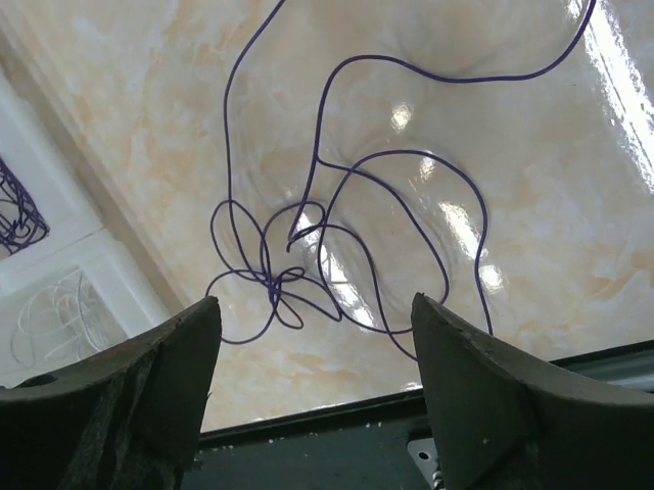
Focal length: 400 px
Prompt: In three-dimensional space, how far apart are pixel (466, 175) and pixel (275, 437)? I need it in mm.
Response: That's roughly 274 mm.

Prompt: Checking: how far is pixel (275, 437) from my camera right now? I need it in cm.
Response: 34.6 cm, roughly.

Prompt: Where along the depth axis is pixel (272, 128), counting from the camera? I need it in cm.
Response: Looks like 22.9 cm.

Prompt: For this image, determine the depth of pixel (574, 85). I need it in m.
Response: Roughly 0.169 m from the viewpoint.

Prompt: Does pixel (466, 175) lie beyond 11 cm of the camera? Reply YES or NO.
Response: YES

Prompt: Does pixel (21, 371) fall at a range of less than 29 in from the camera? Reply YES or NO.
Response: YES

